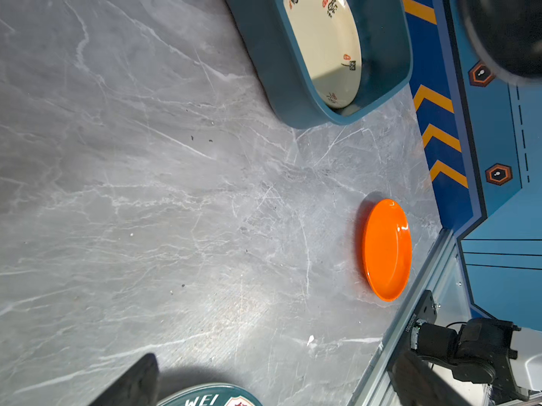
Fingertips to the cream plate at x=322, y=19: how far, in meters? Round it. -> 0.38
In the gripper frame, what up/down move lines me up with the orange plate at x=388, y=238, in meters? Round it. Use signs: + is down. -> 0.13
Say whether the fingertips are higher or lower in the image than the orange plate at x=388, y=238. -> lower
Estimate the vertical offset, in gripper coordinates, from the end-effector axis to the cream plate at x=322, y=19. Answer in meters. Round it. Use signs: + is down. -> -0.16
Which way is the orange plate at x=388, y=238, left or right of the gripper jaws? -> right
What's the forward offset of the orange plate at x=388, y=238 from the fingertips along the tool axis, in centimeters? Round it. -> 31
